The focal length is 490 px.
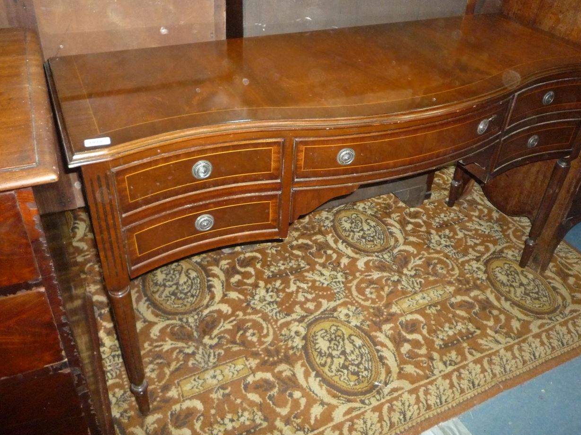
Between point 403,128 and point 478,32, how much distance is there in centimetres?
83

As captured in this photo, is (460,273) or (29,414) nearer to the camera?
(29,414)

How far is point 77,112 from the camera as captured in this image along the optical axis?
1208 mm

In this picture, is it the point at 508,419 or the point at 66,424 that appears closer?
the point at 66,424

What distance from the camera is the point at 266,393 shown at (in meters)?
1.79

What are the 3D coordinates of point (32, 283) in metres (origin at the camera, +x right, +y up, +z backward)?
(-0.53, -0.14, -1.04)

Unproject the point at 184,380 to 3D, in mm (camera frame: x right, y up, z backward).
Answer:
(-387, -593, -1824)

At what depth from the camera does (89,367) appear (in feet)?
5.14

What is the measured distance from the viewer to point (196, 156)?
4.11 ft

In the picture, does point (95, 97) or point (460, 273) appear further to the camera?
point (460, 273)

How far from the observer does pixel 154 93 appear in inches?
52.1

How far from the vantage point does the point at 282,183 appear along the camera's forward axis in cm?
140

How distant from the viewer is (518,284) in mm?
2297

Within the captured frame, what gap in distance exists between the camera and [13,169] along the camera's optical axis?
2.96 ft

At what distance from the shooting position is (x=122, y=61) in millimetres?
1478

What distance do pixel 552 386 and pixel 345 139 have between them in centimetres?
134

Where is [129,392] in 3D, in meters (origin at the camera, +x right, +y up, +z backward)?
(-0.57, -0.62, -1.79)

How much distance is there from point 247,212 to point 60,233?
58cm

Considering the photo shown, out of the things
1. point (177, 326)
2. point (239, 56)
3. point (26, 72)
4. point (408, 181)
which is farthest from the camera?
point (408, 181)

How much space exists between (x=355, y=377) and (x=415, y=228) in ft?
3.28

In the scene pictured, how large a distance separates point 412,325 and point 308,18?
1311 mm

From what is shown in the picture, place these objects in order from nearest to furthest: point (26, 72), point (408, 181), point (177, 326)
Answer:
point (26, 72) → point (177, 326) → point (408, 181)

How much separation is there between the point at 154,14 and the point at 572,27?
1.63 m
